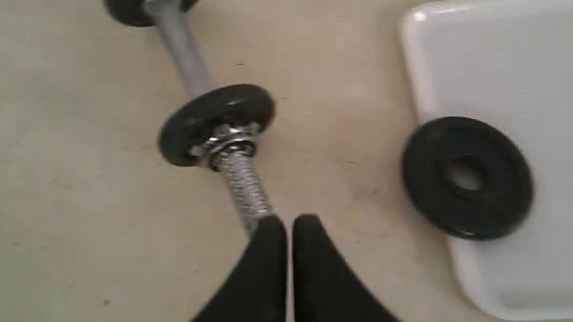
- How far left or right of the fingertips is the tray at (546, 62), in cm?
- right 22.0 cm
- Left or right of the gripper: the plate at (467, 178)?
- right
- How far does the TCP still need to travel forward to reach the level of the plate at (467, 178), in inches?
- around 9.2 in
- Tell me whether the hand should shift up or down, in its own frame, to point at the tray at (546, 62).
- down
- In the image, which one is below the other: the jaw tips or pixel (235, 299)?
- pixel (235, 299)
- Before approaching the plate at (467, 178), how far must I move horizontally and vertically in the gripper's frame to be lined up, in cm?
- right 13.1 cm and down 10.5 cm
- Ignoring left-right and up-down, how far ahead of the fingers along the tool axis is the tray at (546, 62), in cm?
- around 32.5 cm
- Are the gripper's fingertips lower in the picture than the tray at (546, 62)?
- yes
